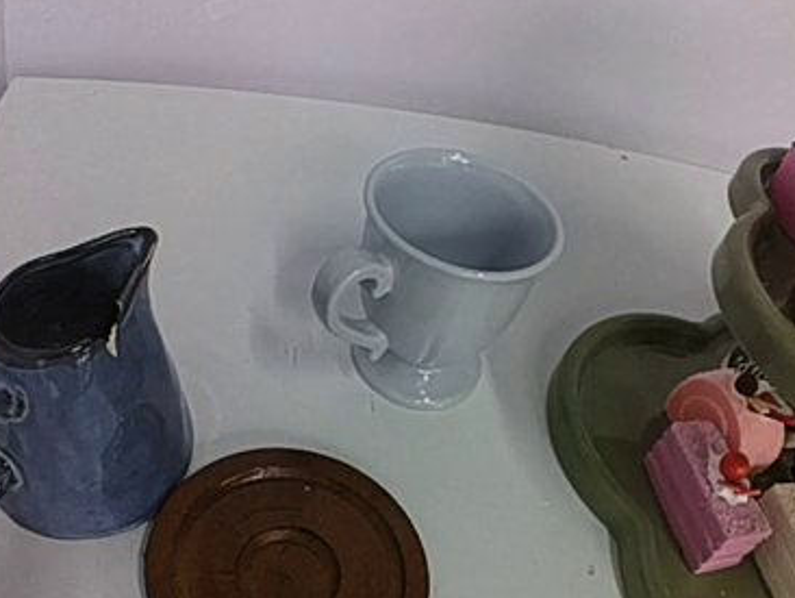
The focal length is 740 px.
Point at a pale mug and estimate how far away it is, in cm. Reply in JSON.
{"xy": [442, 272], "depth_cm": 27.7}
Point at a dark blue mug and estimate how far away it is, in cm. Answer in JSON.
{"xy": [59, 392], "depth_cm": 21.0}
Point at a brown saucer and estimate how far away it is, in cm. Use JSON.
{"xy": [285, 577], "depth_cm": 26.6}
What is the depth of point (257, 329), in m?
0.35
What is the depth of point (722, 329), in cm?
45.1
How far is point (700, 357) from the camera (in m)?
0.44
